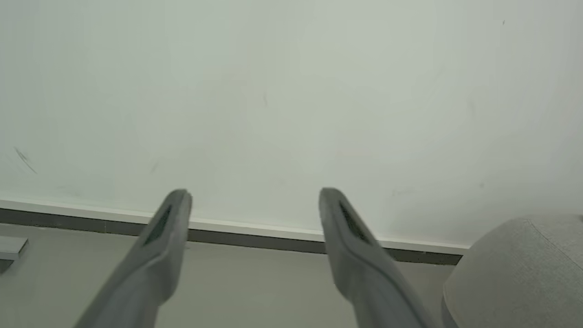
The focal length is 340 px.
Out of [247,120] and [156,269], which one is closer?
[156,269]

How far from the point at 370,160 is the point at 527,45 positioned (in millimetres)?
369

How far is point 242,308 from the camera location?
67.4 centimetres

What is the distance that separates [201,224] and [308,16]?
49.2cm

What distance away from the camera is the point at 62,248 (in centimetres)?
66.5

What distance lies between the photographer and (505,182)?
869 mm

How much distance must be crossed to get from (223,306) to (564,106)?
84.7cm

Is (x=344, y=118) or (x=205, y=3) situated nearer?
(x=205, y=3)

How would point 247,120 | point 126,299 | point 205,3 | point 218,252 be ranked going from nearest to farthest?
point 126,299
point 205,3
point 247,120
point 218,252

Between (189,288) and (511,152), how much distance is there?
0.786m

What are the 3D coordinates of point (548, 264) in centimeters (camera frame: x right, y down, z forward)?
(38.3, 15.0, 53.3)

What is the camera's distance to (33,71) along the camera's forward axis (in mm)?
545

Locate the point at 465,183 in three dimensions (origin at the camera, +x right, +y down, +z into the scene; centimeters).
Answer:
(41.0, 4.7, 84.8)

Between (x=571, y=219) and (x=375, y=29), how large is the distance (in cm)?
46.3

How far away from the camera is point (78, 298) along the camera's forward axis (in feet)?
1.902

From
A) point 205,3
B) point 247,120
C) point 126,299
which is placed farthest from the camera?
point 247,120

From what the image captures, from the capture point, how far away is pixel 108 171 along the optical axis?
2.183 feet

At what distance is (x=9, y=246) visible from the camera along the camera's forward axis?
53.9 centimetres

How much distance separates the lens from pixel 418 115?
73.4 centimetres

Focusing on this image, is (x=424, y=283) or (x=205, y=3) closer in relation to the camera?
(x=205, y=3)

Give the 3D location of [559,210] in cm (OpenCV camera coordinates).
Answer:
(70.7, 12.4, 95.0)

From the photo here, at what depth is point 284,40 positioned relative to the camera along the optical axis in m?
0.611

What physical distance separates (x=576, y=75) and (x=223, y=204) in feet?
2.612
